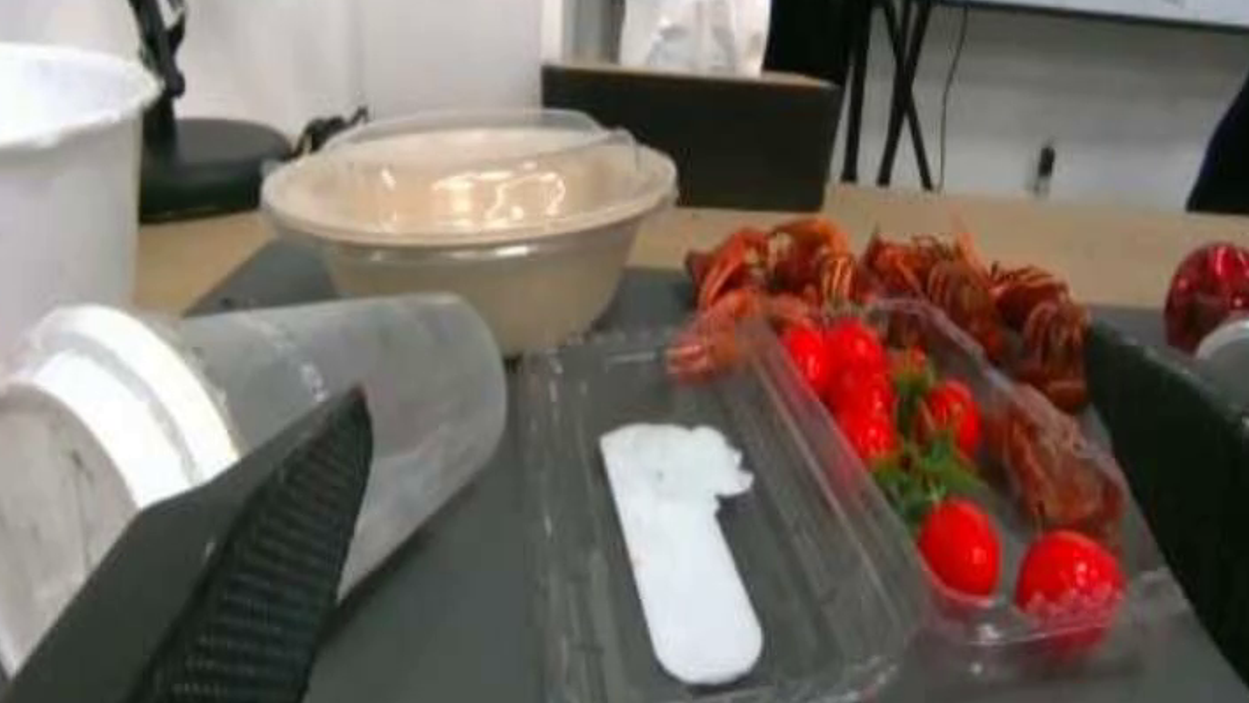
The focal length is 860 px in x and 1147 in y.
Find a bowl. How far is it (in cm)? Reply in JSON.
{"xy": [554, 229], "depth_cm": 38.3}
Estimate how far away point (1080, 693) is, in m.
0.260
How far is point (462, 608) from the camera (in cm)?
27.5
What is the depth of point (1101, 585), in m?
0.257
